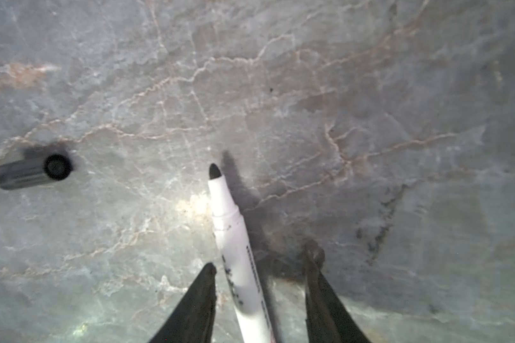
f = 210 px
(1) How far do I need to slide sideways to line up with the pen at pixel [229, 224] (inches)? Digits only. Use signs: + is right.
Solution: -0.4
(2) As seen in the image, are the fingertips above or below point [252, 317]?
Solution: above
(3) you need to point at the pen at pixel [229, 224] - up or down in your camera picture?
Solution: up
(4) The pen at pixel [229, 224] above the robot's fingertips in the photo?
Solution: yes
